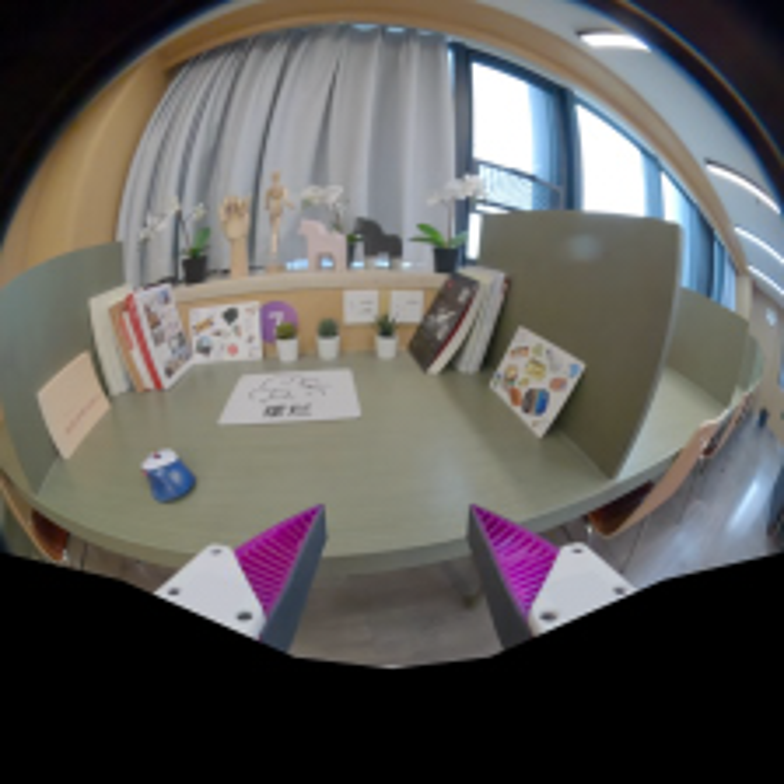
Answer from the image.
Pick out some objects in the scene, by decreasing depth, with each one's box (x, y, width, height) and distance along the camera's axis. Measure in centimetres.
1. white orchid plant: [301, 186, 56, 56]; 75.7 cm
2. small potted plant: [374, 315, 25, 45]; 75.4 cm
3. pink horse figurine: [298, 220, 48, 53]; 75.4 cm
4. wooden mannequin figure: [266, 172, 28, 98]; 73.9 cm
5. small potted plant: [318, 318, 22, 42]; 73.6 cm
6. small potted plant: [276, 322, 22, 42]; 72.1 cm
7. book: [189, 301, 73, 63]; 71.0 cm
8. book: [410, 273, 70, 101]; 69.0 cm
9. wooden hand model: [220, 196, 32, 84]; 63.9 cm
10. white orchid plant: [410, 175, 76, 73]; 62.9 cm
11. book: [452, 266, 56, 108]; 62.7 cm
12. sticker-covered white board: [217, 371, 143, 53]; 59.3 cm
13. book: [126, 284, 66, 104]; 57.4 cm
14. book: [490, 326, 94, 112]; 53.9 cm

